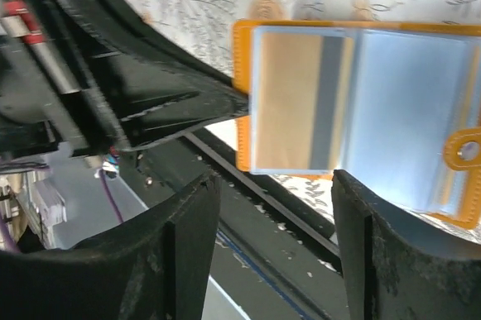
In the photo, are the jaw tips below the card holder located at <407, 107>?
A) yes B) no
A

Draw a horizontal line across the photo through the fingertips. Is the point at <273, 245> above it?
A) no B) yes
A

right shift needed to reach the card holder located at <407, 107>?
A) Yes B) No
A

